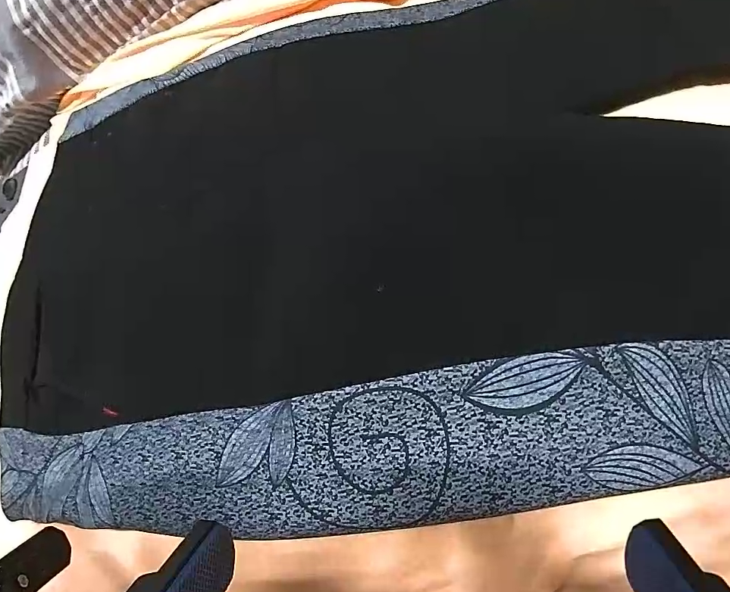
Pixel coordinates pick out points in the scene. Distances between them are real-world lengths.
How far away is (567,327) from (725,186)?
12.7 cm

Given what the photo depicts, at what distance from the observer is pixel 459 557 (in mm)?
181

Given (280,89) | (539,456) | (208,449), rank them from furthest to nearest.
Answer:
(280,89) → (208,449) → (539,456)

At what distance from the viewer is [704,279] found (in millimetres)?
173

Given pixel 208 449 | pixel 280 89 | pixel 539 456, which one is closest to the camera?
pixel 539 456

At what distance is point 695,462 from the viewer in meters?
0.149

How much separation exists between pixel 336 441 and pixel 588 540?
12.5cm

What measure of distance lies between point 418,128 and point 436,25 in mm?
122

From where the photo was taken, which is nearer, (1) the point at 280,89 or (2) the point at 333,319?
(2) the point at 333,319

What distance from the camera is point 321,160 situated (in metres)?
0.262

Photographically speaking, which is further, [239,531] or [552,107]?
[552,107]

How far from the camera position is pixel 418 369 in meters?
0.196

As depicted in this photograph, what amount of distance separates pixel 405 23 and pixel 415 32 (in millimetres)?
18

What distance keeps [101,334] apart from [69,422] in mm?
55

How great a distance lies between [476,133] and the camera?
0.242 m

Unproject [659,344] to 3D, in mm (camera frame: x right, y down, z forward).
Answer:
(123, 16, 168)

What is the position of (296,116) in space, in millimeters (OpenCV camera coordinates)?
(-46, -117, 285)

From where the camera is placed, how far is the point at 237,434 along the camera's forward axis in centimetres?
20.7

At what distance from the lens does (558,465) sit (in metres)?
0.168

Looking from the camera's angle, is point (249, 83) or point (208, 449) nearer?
point (208, 449)

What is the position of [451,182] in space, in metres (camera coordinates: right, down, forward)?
(0.042, -0.059, 0.232)

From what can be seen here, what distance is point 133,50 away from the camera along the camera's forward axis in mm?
386

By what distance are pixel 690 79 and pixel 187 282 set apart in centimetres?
33.3
